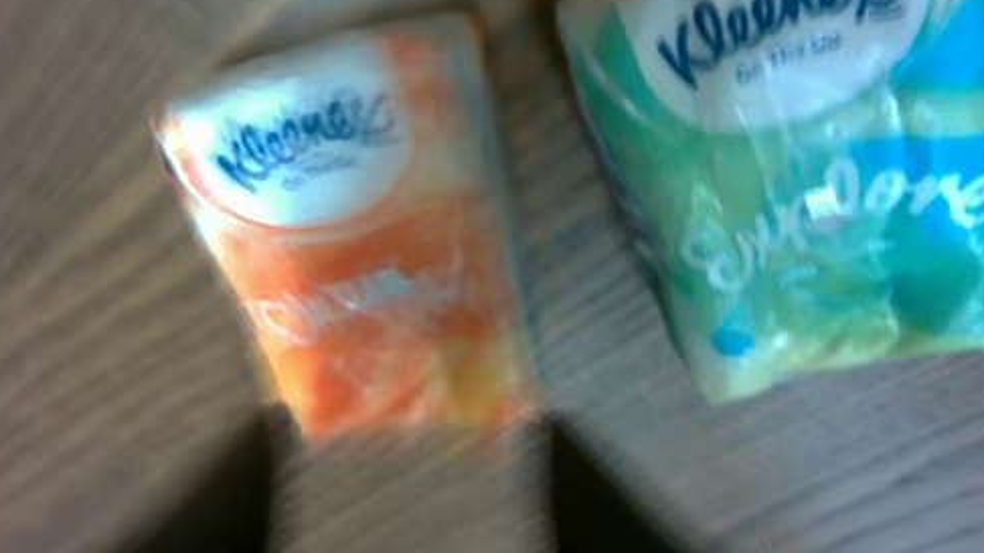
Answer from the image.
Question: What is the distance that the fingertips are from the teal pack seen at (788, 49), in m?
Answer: 0.073

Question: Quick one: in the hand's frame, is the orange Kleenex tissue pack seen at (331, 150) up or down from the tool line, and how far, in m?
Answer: 0.037 up

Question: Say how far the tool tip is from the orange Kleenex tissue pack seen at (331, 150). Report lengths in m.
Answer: 0.045

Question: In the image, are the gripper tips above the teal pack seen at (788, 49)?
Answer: no

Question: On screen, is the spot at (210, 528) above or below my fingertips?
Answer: below

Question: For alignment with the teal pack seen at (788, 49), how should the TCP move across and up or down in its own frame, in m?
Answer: 0.047 right, then 0.054 up

